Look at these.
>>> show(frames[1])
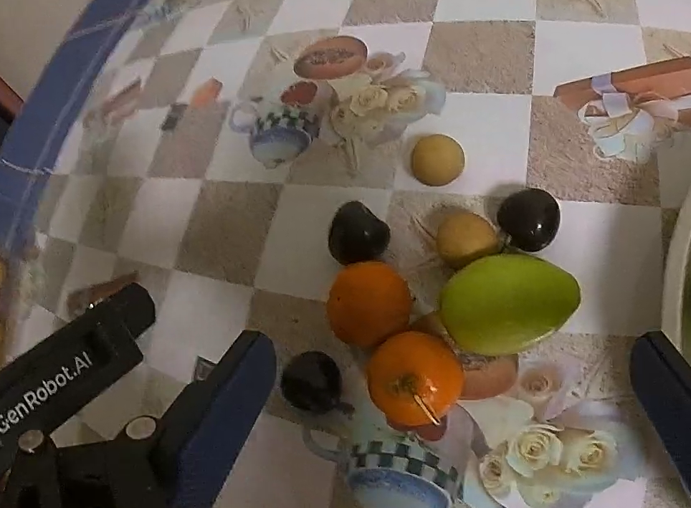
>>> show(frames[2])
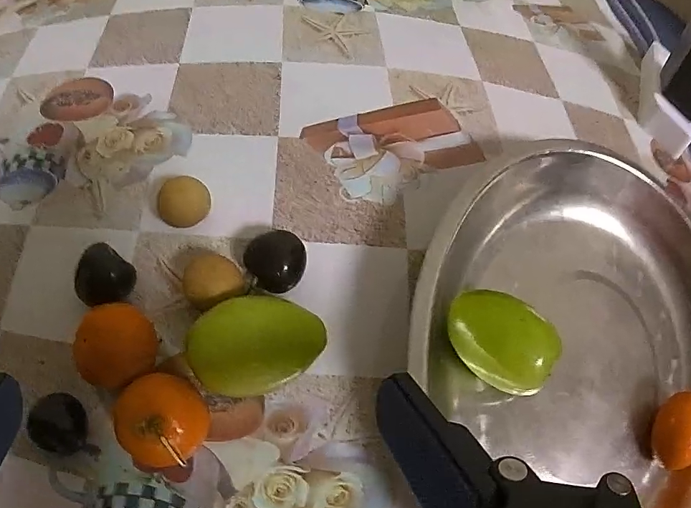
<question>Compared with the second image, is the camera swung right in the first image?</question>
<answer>no</answer>
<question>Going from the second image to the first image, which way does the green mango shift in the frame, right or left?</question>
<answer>right</answer>
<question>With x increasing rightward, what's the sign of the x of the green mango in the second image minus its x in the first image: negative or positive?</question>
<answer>negative</answer>
